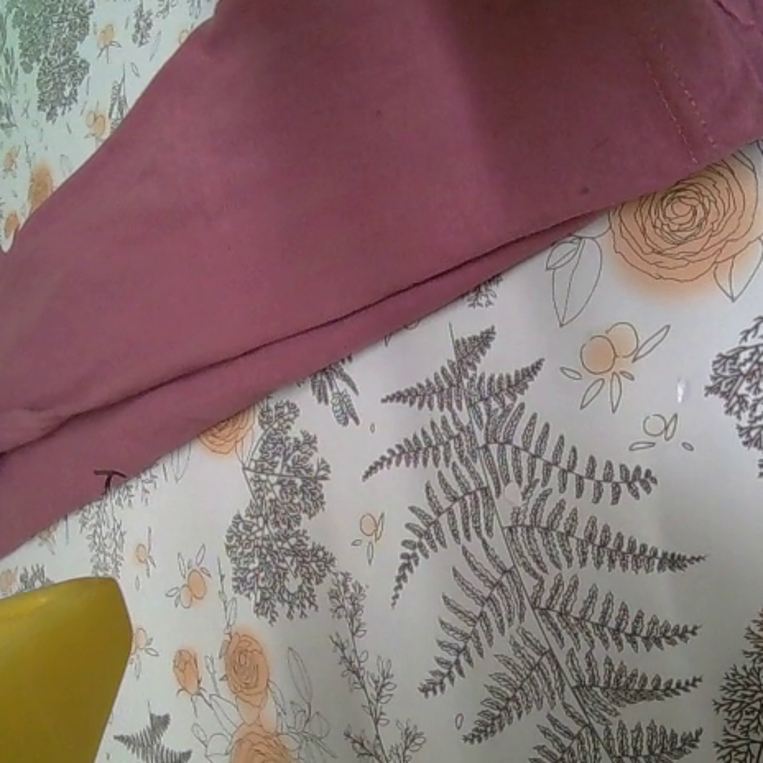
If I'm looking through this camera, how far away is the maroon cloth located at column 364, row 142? Roughly 23 cm.
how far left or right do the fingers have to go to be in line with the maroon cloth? From here, 3 cm left.
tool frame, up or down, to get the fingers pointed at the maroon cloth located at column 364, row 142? It's up in the gripper's frame.
